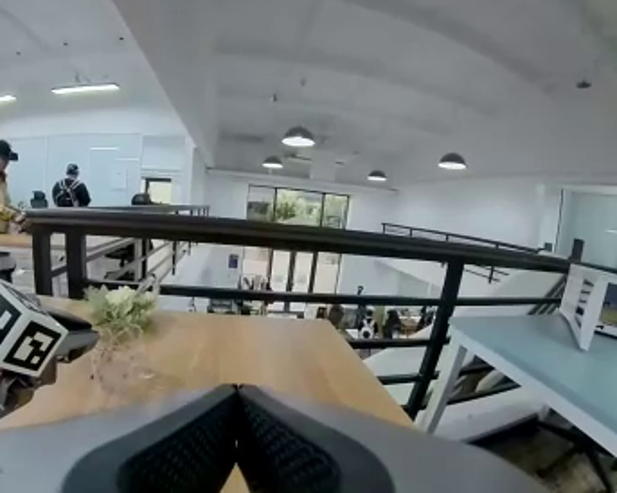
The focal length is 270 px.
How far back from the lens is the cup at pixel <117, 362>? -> Looks like 40.1 centimetres.
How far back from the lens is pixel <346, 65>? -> Looks like 424.5 centimetres.
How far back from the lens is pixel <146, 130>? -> Looks like 448.4 centimetres.
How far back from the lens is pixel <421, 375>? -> Looks like 114.9 centimetres.
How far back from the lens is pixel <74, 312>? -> Looks like 53.1 centimetres.
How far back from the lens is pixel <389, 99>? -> Looks like 528.5 centimetres.
